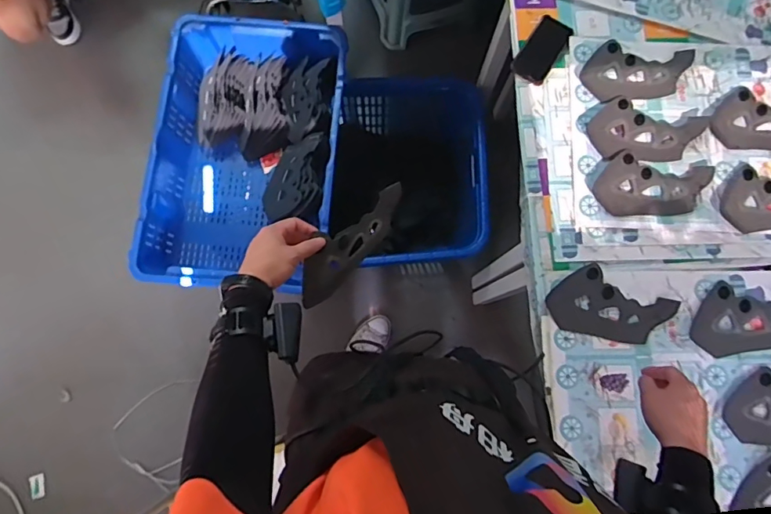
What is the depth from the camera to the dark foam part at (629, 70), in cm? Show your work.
Edges: (582, 68), (679, 79)
Physical size parallel to the image plane: about 19.5 cm
Apparent size = sqrt((679 - 582)^2 + (79 - 68)^2) = 98 px
Focal length: about 490 px
Distance from the camera = focal length * physical size / apparent size = 490 * 19.5 / 98 = 97.5 cm
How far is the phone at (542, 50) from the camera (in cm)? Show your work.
Edges: (561, 22), (522, 79)
Physical size parallel to the image plane: about 13.7 cm
Apparent size = sqrt((561 - 522)^2 + (79 - 22)^2) = 69 px
Distance from the camera = focal length * physical size / apparent size = 490 * 13.7 / 69 = 97.3 cm
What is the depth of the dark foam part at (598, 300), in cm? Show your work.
Edges: (544, 299), (680, 305)
Physical size parallel to the image plane: about 24.3 cm
Apparent size = sqrt((680 - 544)^2 + (305 - 299)^2) = 136 px
Distance from the camera = focal length * physical size / apparent size = 490 * 24.3 / 136 = 87.6 cm
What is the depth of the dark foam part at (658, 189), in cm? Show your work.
Edges: (587, 176), (698, 195)
Physical size parallel to the image plane: about 21.2 cm
Apparent size = sqrt((698 - 587)^2 + (195 - 176)^2) = 113 px
Distance from the camera = focal length * physical size / apparent size = 490 * 21.2 / 113 = 91.9 cm
